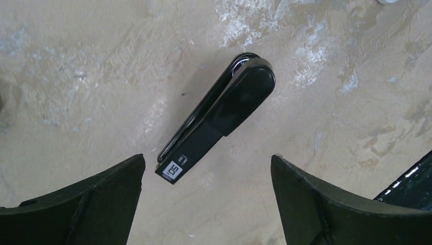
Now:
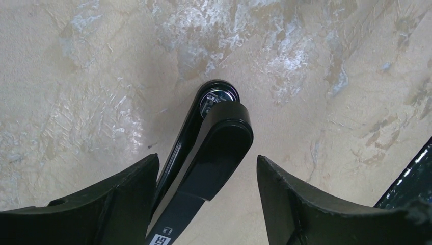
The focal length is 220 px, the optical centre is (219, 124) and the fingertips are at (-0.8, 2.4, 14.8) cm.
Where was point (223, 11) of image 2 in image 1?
[270, 1]
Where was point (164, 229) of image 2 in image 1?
[180, 158]
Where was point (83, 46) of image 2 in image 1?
[159, 0]
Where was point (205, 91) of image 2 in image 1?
[240, 58]
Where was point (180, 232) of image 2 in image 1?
[191, 165]
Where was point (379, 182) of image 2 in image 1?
[369, 187]
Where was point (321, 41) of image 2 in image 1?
[341, 43]
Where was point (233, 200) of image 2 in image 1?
[237, 157]
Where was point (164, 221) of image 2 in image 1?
[183, 148]
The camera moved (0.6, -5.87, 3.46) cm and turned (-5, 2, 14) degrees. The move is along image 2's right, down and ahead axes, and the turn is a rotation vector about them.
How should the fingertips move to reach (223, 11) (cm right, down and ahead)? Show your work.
Match in image 1: (270, 1)
Lens distortion: small
Without the rotation = (270, 1) rotated by (5, -2, -14) degrees = (230, -33)
Disparity in y = -33 - 11 = -44 px
Pixels from centre = -33 - 124 = -157 px
Depth = (focal length * move down - pixels from centre * move ahead) / disparity = (220 * (-5.87) - (-157) * 3.46) / (-44) = (-1291.4 - (-543.22)) / (-44) = -748.18 / (-44) = 17.0 cm
Right of the camera = (x - centre x) * depth / focal length = (223 - 219) * 17.0 / 220 = 0.3 cm
Down from the camera = (y - centre y) * depth / focal length = (11 - 124) * 17.0 / 220 = -8.7 cm
Offset = (right, down, depth) - fingertips = (0.3, -8.7, 17.0) - (-0.8, 2.4, 14.8) = (1.1, -11.1, 2.2) cm
Between the fingers? no
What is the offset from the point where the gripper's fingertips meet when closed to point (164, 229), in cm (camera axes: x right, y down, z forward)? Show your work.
Match in image 1: (180, 158)
Lens distortion: small
Without the rotation = (180, 158) rotated by (5, -2, -14) degrees = (180, 148)
Disparity in y = 148 - 229 = -81 px
Pixels from centre = 148 - 124 = 24 px
Depth = (focal length * move down - pixels from centre * move ahead) / disparity = (220 * (-5.87) - 24 * 3.46) / (-81) = (-1291.4 - 83.04) / (-81) = -1374.44 / (-81) = 17.0 cm
Right of the camera ~ -4.3 cm
Down from the camera ~ 8.2 cm
Offset = (right, down, depth) - fingertips = (-4.3, 8.2, 17.0) - (-0.8, 2.4, 14.8) = (-3.5, 5.8, 2.2) cm
Between the fingers? no
